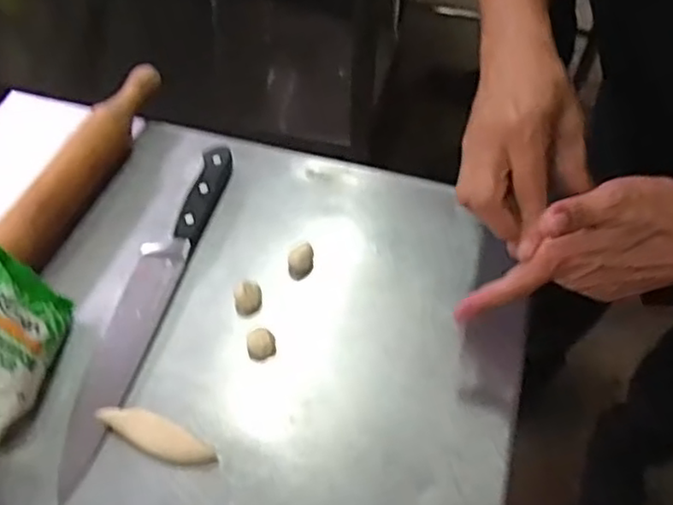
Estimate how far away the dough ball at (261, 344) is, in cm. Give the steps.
Edges: (261, 327), (261, 361)
Real size ≈ 2.9 cm
Size in the image = 361 - 327 = 34 px
Focal length ≈ 680 px
Depth = focal length * real size / size in the image = 680 * 2.9 / 34 = 58.0 cm
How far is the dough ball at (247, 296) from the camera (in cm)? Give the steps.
Edges: (247, 280), (247, 316)
Real size ≈ 3.3 cm
Size in the image = 316 - 280 = 36 px
Depth = focal length * real size / size in the image = 680 * 3.3 / 36 = 62.3 cm
